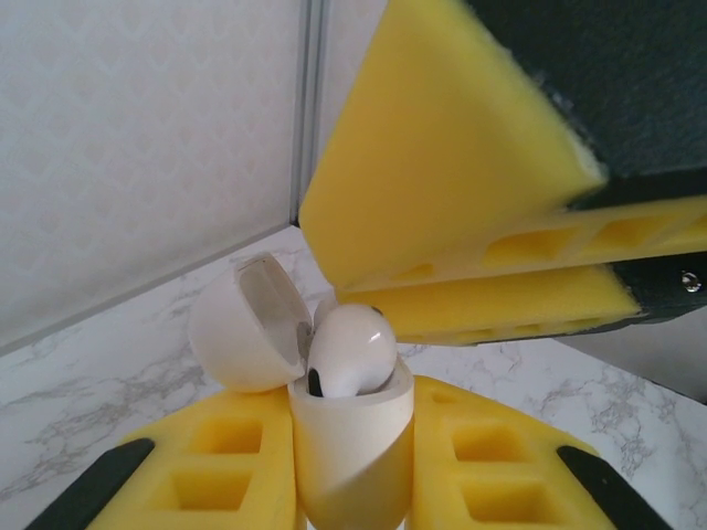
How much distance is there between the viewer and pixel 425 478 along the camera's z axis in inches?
2.18

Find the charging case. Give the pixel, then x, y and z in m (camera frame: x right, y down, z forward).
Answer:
(355, 436), at (0.001, 0.025, 0.063)

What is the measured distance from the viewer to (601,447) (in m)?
0.46

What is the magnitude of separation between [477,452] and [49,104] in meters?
0.54

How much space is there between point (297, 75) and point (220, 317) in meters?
0.76

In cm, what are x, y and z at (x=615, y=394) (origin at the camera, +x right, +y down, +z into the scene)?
(33.0, 16.3, 53.2)

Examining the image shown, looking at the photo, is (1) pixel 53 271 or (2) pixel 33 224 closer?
(2) pixel 33 224

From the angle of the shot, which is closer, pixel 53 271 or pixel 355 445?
pixel 355 445

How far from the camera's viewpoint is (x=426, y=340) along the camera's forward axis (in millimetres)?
98

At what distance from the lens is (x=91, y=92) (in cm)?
47.3

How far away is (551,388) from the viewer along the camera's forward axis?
53.0 cm

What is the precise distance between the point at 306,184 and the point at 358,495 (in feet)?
2.65

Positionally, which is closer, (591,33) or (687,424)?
(591,33)

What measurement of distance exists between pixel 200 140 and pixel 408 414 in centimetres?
63.5

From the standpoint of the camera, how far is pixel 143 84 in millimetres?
519

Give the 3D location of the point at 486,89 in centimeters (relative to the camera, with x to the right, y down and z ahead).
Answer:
(1.3, -1.7, 4.2)

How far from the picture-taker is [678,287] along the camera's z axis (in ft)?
0.30

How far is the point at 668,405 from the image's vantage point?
1.725 ft
